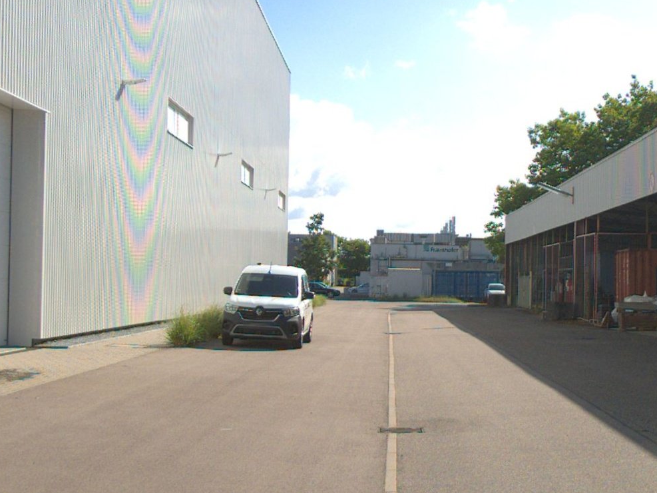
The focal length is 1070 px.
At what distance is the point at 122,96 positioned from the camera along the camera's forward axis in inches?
1073

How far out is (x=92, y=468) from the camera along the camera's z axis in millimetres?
8738

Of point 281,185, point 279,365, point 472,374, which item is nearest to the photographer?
point 472,374

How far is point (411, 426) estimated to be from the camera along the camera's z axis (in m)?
12.3

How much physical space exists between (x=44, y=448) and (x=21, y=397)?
3826 mm

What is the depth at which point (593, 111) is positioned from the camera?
76.6 metres

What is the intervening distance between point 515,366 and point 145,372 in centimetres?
686

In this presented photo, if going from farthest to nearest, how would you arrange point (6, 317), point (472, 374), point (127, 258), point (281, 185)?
1. point (281, 185)
2. point (127, 258)
3. point (6, 317)
4. point (472, 374)

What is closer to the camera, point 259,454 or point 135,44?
point 259,454

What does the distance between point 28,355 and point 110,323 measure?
6.58 m

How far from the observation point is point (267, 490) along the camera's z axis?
314 inches

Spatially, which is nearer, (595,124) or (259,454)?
(259,454)

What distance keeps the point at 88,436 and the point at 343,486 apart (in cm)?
321

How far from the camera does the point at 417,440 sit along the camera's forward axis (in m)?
11.0

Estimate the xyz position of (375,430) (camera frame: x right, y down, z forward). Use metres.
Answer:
(0.52, 1.92, 11.72)

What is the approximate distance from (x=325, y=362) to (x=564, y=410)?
8.55m

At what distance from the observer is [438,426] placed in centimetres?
1207

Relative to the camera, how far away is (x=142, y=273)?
2975 centimetres

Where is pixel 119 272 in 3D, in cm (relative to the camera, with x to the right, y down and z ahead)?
(-518, 61, 2719)

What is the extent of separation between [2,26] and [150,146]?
38.1 ft

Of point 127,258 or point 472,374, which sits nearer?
point 472,374

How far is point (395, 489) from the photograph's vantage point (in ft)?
27.2

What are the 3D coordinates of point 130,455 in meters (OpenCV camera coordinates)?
(-1.72, 1.73, 9.44)
